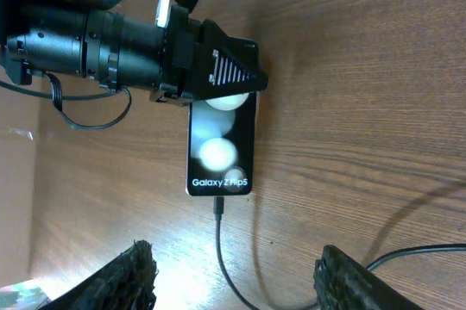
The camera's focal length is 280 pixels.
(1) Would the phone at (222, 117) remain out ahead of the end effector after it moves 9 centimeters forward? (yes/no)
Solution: yes
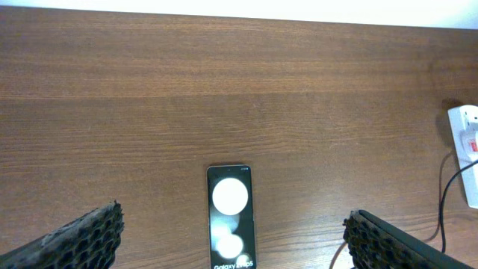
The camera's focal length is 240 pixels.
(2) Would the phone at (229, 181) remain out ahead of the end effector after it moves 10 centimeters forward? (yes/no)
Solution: yes
